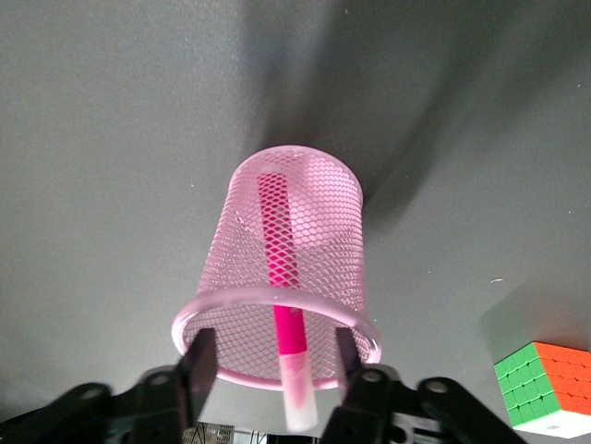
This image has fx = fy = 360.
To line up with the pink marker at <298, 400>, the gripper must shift right.
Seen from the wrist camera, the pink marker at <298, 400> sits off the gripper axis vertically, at 1.8 cm down.
